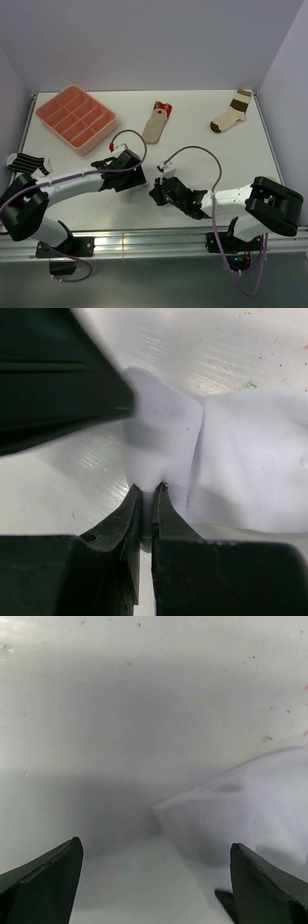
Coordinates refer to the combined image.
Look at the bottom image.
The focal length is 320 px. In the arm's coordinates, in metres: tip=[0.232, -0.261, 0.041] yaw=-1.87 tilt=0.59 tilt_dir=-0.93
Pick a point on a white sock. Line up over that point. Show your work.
White sock: pixel (273, 810)
Spot straight below the gripper: (133, 816)
Error right in the picture ≈ 0.098 m
Error up in the picture ≈ -0.009 m
Picture right, in the arm's axes = (cos(yaw), sin(yaw)) = (cos(-1.87), sin(-1.87)) = (-0.295, -0.956)
Picture up, in the arm's axes = (-sin(yaw), cos(yaw)) = (0.956, -0.295)
Move = error right · picture right + error up · picture up = 0.098 · (-0.295, -0.956) + (-0.009) · (0.956, -0.295) = (-0.038, -0.091) m
New position = tip + move = (0.232, -0.261) + (-0.038, -0.091) = (0.194, -0.352) m
Distance to move = √((-0.038)² + (-0.091)²) = 0.099 m
Already lined up (within 0.02 m)? 0.099 ≥ 0.02, so no
